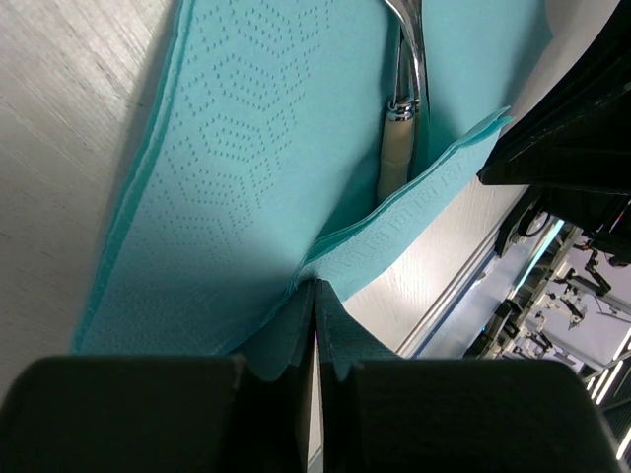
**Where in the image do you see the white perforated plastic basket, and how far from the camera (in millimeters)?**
There isn't a white perforated plastic basket in this view.

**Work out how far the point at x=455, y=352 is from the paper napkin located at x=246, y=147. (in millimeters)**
Around 686 millimeters.

